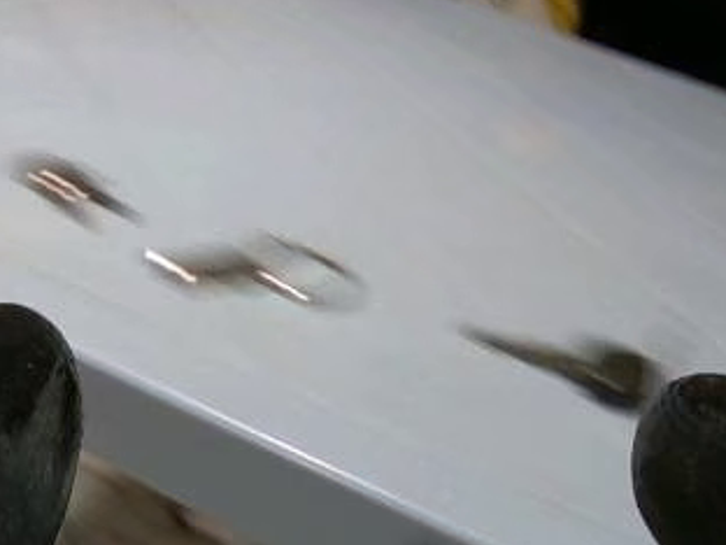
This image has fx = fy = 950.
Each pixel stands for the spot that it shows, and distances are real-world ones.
the spot at x=350, y=52 to the spot at x=396, y=10 straight line: 15.3 cm
farther of the spot at x=278, y=238 and the spot at x=350, y=52: The spot at x=350, y=52
closer: the spot at x=396, y=10 or the spot at x=450, y=427: The spot at x=450, y=427
the spot at x=580, y=73 distance from lens: 92.0 cm
measured distance the spot at x=564, y=308 to the spot at x=278, y=238: 13.5 cm
the spot at x=445, y=455 to the spot at x=580, y=73 dist: 67.0 cm
